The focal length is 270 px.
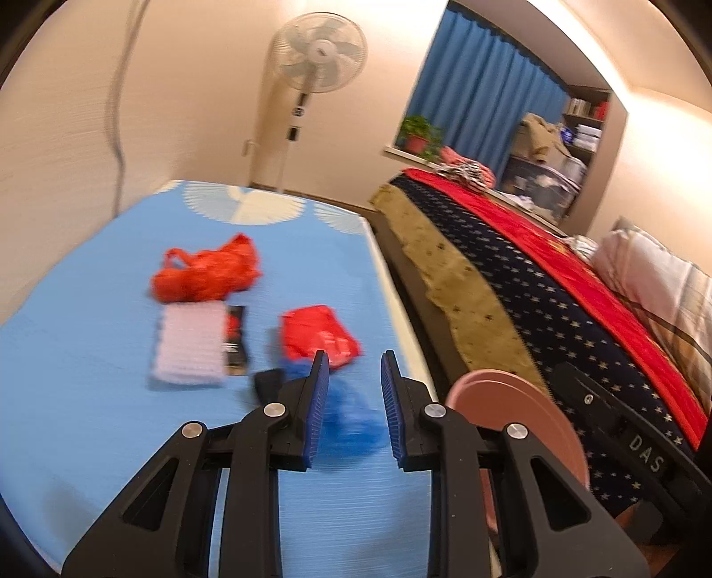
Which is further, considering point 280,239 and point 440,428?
point 280,239

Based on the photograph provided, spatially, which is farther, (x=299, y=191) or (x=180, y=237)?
(x=299, y=191)

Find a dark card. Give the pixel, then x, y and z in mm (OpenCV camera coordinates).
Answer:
[236, 340], at (-109, 46, 231)

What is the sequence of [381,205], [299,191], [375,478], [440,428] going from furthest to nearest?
[299,191], [381,205], [375,478], [440,428]

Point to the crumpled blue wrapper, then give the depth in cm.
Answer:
(352,418), 16.3 cm

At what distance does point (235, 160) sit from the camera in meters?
1.04

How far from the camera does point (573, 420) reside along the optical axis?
27.0cm

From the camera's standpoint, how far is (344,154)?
1481mm

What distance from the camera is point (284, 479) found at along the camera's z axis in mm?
147

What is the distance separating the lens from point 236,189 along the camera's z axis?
0.53m

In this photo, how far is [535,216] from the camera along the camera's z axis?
6.191 ft

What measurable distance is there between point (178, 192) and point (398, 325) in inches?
20.02

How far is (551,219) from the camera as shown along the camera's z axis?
1.99 metres

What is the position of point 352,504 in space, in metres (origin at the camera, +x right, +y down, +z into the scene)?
(-0.003, 0.144, 0.143)

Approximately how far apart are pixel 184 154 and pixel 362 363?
65.4 centimetres

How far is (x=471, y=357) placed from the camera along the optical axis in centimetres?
50.8

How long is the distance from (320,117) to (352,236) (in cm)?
121.5

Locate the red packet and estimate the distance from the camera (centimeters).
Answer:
(318, 336), 24.0 centimeters

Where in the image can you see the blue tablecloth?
[89, 334]

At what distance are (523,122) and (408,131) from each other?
1.32 meters

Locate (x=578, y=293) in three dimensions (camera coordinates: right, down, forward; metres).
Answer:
(0.361, 0.004, 0.337)

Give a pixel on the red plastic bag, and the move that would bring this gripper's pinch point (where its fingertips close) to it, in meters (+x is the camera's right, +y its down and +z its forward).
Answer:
[207,269], offset (-0.142, -0.055, 0.104)
